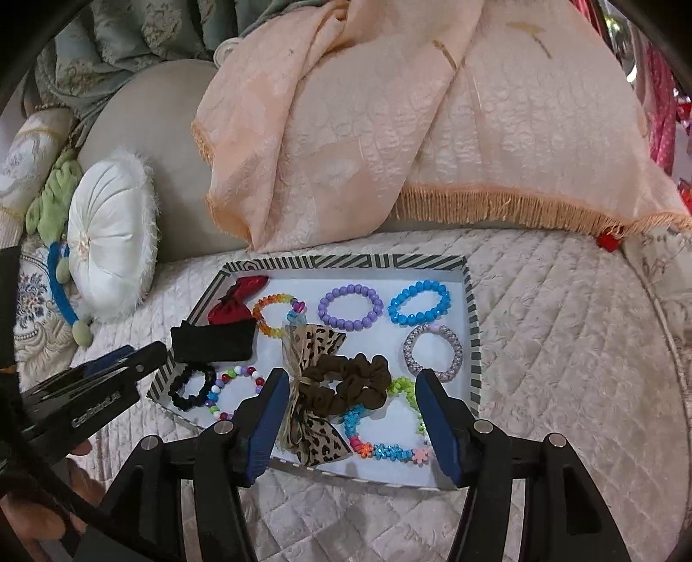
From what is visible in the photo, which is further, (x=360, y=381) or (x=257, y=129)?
(x=257, y=129)

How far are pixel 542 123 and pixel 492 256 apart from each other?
0.679 feet

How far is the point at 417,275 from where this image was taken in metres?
0.299

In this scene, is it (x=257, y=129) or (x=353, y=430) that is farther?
(x=257, y=129)

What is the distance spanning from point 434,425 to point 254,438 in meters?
0.064

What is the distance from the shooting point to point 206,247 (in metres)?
0.526

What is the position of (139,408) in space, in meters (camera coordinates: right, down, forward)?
(-0.291, 0.142, 0.268)

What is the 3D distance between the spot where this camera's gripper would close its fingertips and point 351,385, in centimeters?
8.6

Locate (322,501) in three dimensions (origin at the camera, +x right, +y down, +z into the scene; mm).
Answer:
(-20, 156, 171)

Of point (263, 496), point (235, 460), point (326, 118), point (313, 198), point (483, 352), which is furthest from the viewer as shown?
point (313, 198)

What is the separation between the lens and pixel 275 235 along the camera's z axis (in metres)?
0.421

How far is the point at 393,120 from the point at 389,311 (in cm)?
22.7

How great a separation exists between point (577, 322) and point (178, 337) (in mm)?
461

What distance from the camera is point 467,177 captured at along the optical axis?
287 mm

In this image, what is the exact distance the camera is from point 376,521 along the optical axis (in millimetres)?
153

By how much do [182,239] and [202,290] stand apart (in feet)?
0.691

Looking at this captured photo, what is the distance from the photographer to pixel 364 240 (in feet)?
1.284

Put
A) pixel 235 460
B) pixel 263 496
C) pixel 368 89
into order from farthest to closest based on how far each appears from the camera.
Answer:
pixel 368 89
pixel 263 496
pixel 235 460

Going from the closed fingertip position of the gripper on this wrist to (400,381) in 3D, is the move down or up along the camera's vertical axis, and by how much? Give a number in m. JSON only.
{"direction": "down", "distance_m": 0.027}

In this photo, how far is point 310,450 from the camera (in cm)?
19.6

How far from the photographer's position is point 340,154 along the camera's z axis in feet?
1.017

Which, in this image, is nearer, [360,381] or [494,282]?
[360,381]

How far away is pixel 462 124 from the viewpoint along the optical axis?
24.6 cm

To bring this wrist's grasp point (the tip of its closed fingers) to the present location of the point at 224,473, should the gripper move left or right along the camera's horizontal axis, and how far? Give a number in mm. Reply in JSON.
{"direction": "left", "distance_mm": 35}

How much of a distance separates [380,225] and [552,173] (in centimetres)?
27.3

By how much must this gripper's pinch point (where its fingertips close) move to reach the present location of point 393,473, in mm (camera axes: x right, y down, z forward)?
(34, 93, 48)

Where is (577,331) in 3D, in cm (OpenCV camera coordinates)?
(24.5, 2.7, 20.7)
